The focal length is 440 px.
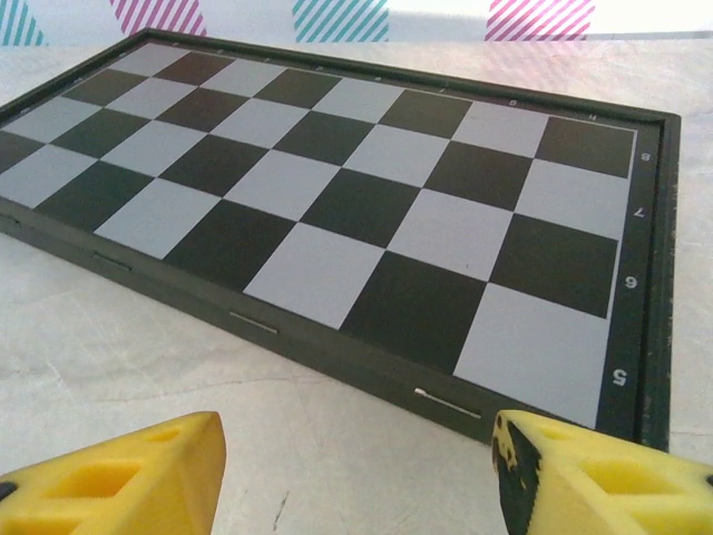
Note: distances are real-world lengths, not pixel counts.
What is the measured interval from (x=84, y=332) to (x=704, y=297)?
0.933 feet

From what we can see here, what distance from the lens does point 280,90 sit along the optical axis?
0.843ft

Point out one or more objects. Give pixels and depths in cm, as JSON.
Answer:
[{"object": "chessboard", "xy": [334, 201], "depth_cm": 19.1}]

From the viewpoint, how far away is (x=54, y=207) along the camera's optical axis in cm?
20.0

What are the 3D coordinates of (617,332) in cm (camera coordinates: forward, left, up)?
(14.1, -8.6, -2.1)

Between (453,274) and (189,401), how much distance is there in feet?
0.383

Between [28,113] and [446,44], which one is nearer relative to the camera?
[28,113]

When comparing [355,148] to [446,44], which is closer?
[355,148]

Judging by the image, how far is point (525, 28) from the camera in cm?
38.7

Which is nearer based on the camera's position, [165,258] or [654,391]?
[654,391]

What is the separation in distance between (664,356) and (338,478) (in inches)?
4.50

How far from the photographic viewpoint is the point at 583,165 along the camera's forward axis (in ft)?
0.644

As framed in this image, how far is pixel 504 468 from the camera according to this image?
0.283ft

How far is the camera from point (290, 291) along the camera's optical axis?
0.526ft

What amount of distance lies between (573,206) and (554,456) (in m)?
0.137

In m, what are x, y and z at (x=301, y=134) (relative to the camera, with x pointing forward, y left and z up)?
(0.226, 0.026, 0.070)

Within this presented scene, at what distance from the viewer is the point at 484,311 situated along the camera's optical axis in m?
0.150

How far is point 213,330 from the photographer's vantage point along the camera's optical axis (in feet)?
0.651
